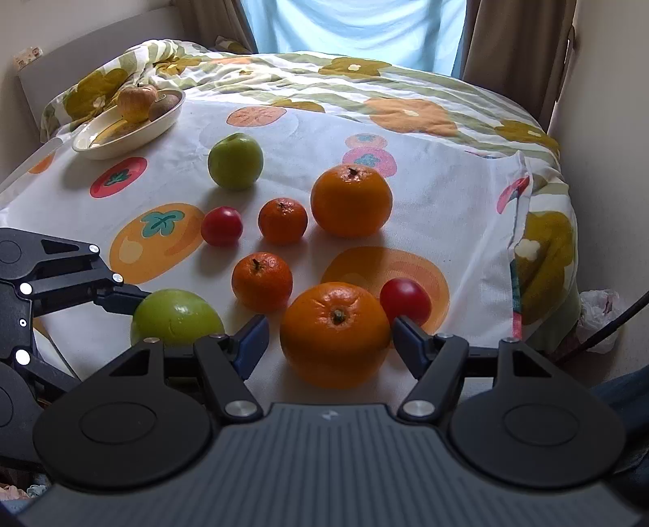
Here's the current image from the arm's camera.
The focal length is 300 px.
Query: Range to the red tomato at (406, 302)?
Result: Maybe 17.4 centimeters.
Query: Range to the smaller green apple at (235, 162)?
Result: Maybe 24.7 centimeters.
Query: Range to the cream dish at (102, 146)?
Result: Maybe 29.2 centimeters.
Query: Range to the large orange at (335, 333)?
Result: Maybe 12.0 centimeters.
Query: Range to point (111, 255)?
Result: Maybe 22.2 centimeters.
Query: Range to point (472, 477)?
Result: Maybe 3.5 centimeters.
